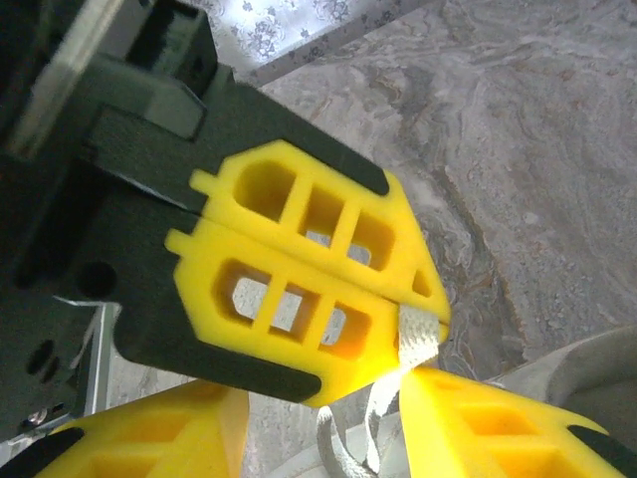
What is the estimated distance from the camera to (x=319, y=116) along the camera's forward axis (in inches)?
17.48

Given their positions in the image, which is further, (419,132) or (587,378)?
(419,132)

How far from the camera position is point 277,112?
0.240 ft

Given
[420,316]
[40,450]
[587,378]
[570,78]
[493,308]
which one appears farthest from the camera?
[570,78]

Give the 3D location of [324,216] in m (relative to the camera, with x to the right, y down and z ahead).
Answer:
(0.001, -0.005, 0.082)

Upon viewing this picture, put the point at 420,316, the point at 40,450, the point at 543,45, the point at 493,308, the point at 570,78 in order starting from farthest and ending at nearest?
1. the point at 543,45
2. the point at 570,78
3. the point at 493,308
4. the point at 420,316
5. the point at 40,450

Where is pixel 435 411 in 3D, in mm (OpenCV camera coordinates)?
(21, 31, 69)

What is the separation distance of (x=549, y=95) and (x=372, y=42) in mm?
239

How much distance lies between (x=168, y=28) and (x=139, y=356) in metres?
0.071

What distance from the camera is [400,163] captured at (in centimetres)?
35.9

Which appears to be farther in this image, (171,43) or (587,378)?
(587,378)

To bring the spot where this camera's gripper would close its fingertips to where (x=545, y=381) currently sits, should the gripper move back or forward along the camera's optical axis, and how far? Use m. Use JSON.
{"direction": "forward", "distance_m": 0.048}

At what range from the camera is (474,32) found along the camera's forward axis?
0.437 m

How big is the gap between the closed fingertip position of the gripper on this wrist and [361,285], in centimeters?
3.1

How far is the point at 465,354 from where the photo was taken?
0.810ft

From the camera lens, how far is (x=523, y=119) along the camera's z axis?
340mm

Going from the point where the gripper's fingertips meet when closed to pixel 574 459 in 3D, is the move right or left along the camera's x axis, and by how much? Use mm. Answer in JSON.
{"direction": "right", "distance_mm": 35}

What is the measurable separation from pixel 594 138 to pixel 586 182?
4.7 centimetres

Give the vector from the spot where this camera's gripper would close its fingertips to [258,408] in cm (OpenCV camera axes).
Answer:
(-4.4, 8.4, 17.9)

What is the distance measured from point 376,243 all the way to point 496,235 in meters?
0.231

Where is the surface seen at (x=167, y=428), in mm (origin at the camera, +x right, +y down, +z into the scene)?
(-29, 36, 72)

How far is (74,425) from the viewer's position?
0.219 feet

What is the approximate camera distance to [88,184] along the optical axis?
0.065 metres

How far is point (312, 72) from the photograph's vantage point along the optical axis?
19.86 inches

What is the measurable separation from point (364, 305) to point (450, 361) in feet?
0.640

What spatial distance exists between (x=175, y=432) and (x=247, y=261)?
0.035 m

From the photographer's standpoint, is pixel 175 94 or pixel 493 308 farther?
pixel 493 308
